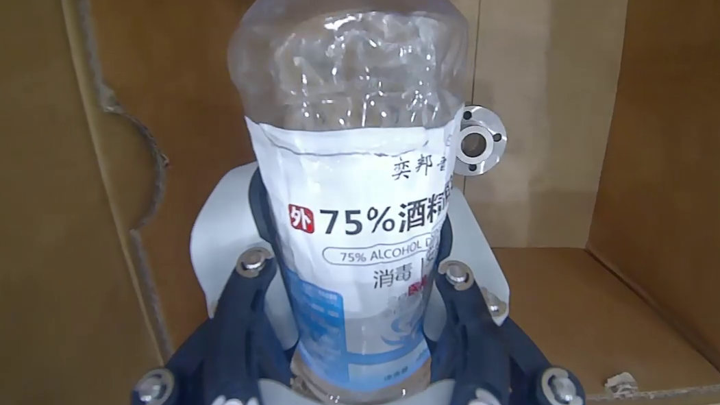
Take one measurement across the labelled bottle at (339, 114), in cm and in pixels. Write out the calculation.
Actual size: about 5.4 cm
Endpoints: (244, 111), (459, 119)
Size in pixels = sqrt((459 - 244)^2 + (119 - 111)^2) = 215 px
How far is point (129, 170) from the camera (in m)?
0.142
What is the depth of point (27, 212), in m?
0.101
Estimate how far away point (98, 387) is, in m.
0.126
